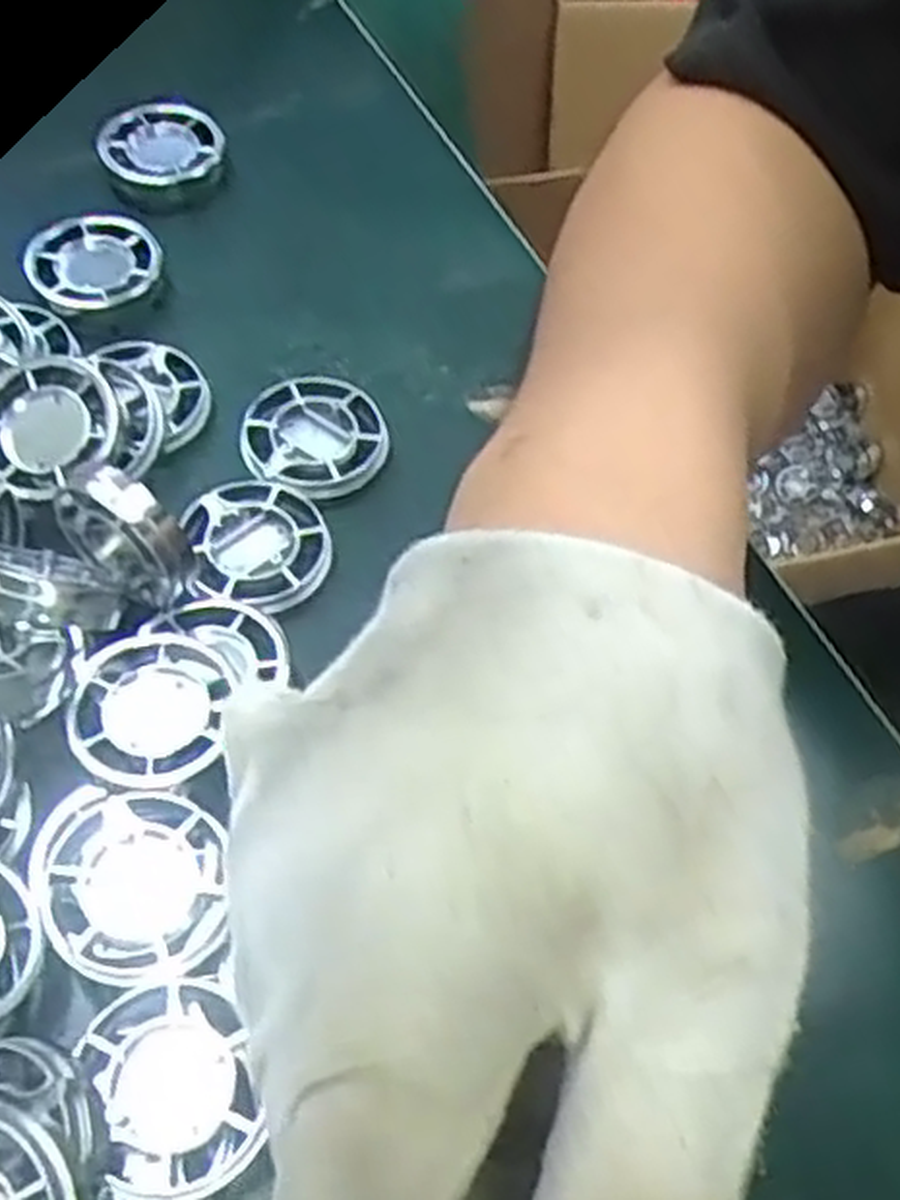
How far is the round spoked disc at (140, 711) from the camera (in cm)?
26.8
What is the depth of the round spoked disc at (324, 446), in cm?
32.6
